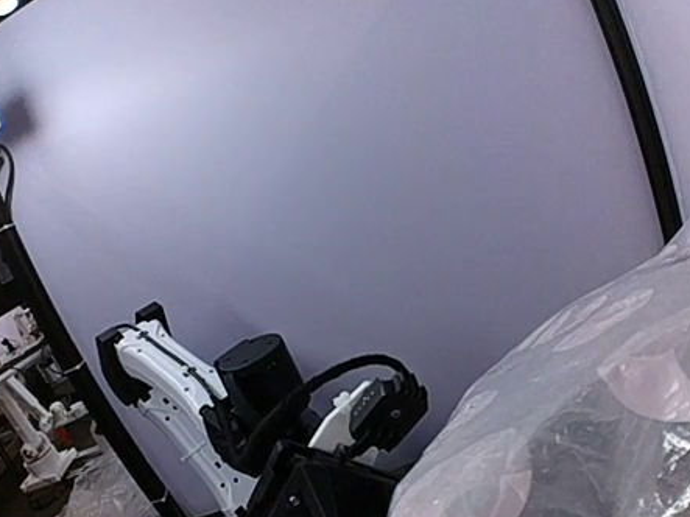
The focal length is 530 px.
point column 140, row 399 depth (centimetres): 62.8
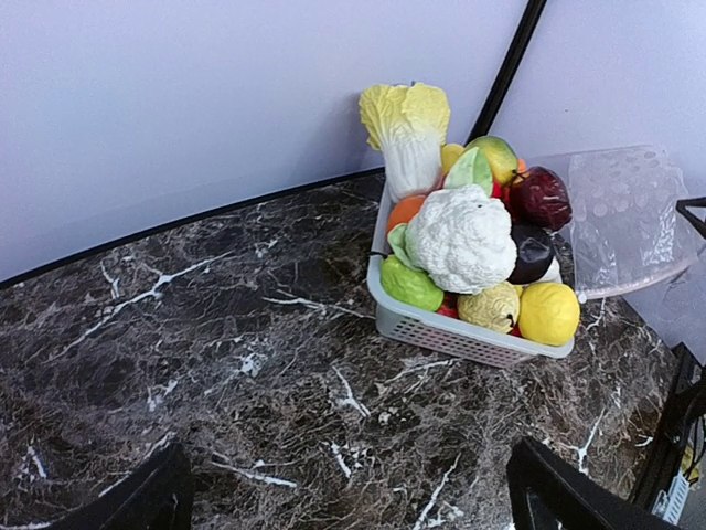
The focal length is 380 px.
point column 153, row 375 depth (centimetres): 36.2
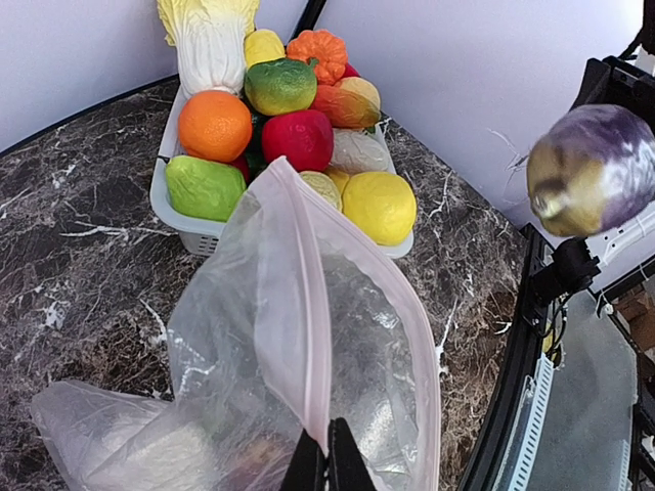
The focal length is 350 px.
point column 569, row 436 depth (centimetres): 43.2
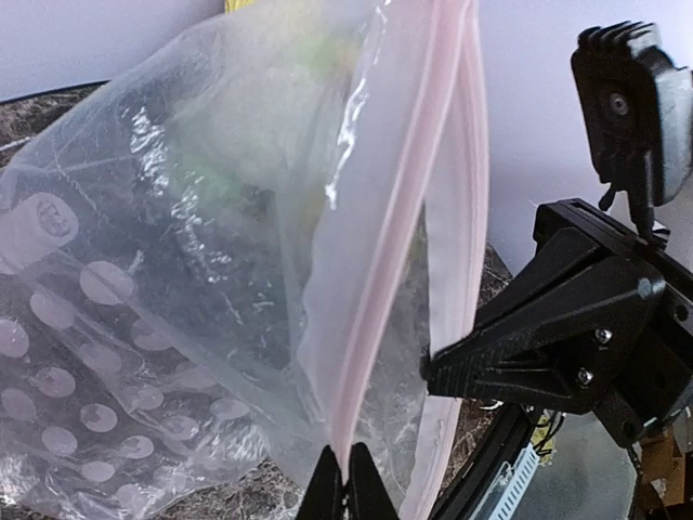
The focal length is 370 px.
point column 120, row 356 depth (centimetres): 28.6
